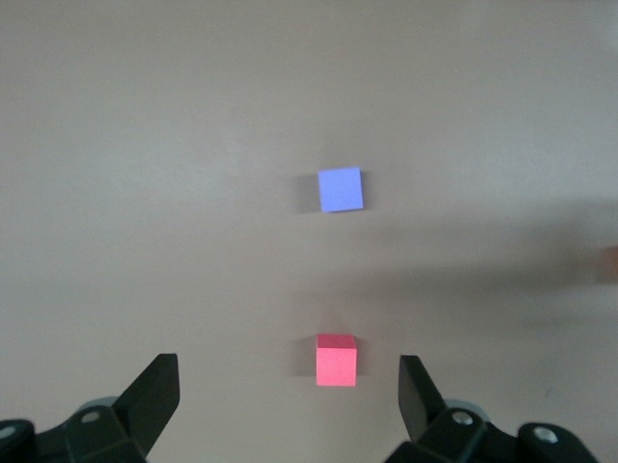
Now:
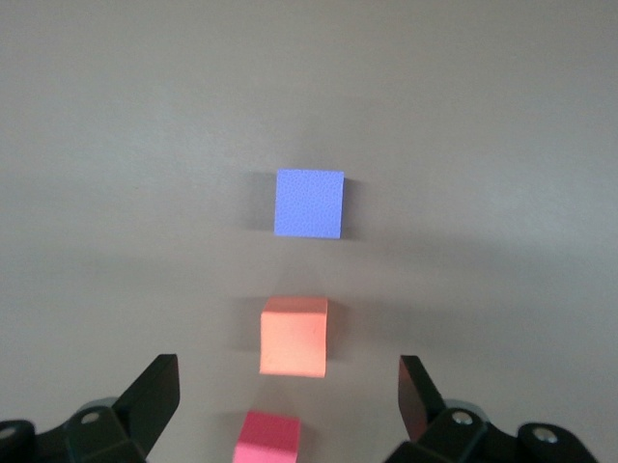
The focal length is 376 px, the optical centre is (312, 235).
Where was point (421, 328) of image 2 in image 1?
[421, 260]
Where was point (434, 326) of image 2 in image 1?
[429, 258]
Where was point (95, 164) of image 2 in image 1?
[192, 187]
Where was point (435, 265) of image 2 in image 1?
[423, 218]
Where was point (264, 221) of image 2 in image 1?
[309, 207]
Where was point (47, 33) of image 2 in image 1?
[151, 107]
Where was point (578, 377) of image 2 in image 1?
[527, 276]
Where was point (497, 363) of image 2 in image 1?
[474, 275]
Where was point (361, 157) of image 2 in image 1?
[366, 156]
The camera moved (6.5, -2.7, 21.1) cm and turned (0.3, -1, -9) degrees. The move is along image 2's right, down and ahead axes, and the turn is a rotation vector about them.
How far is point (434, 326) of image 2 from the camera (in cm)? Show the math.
Same point in image 1: (429, 258)
Lens distortion: small
With the camera's turn undone = (429, 258) rotated by (-0.3, 1, 9) degrees = (431, 279)
Shift in y = 279 - 326 = -47 px
Pixels from centre = 279 - 235 = 44 px
Depth = (focal length * move down - pixels from centre * move ahead) / shift = (376 * (-2.7) - 44 * 21.1) / (-47) = (-1015.2 - 928.4) / (-47) = -1943.6 / (-47) = 41.4 cm
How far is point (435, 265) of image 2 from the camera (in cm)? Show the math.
Same point in image 1: (423, 218)
Lens distortion: small
With the camera's turn undone = (423, 218) rotated by (-0.3, 1, 9) degrees = (431, 238)
Shift in y = 238 - 265 = -27 px
Pixels from centre = 238 - 235 = 3 px
Depth = (focal length * move down - pixels from centre * move ahead) / shift = (376 * (-2.7) - 3 * 21.1) / (-27) = (-1015.2 - 63.3) / (-27) = -1078.5 / (-27) = 39.9 cm
